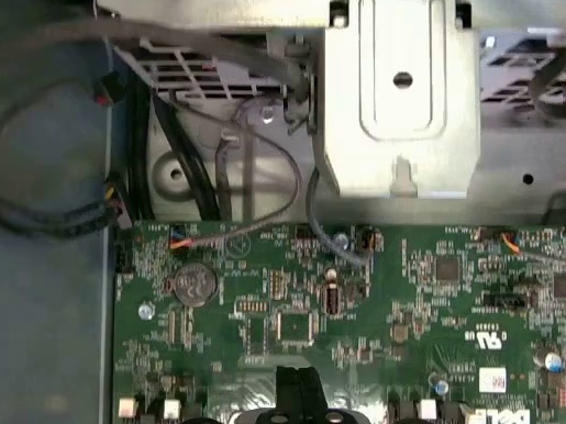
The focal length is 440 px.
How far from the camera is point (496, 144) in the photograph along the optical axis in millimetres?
229

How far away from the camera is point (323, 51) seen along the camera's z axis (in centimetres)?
13.4

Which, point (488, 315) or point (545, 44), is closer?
point (545, 44)

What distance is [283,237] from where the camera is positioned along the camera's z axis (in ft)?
0.70

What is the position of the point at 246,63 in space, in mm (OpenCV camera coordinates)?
(-11, -44, 127)

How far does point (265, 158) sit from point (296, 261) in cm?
5.7

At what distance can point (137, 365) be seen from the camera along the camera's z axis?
21.1 centimetres

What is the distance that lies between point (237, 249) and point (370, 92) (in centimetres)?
10.9

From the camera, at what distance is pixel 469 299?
214 mm

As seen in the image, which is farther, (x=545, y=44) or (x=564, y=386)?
(x=564, y=386)

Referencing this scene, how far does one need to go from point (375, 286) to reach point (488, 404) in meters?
0.08

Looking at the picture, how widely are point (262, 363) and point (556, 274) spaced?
0.493ft

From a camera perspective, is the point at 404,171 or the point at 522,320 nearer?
the point at 404,171

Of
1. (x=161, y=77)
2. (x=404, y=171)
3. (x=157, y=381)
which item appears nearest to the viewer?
(x=404, y=171)

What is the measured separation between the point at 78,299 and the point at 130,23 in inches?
4.67

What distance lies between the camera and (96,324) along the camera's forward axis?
0.20m

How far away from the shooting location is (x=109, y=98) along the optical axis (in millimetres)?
166

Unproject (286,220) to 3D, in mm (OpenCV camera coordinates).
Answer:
(2, 4, 221)

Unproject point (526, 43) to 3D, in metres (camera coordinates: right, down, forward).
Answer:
(0.082, -0.057, 0.146)

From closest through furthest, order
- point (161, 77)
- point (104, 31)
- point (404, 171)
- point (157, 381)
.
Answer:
point (104, 31) → point (404, 171) → point (161, 77) → point (157, 381)

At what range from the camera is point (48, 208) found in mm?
151

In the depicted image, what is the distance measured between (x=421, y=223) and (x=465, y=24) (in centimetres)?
11.2

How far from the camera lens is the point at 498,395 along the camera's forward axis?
21.3cm
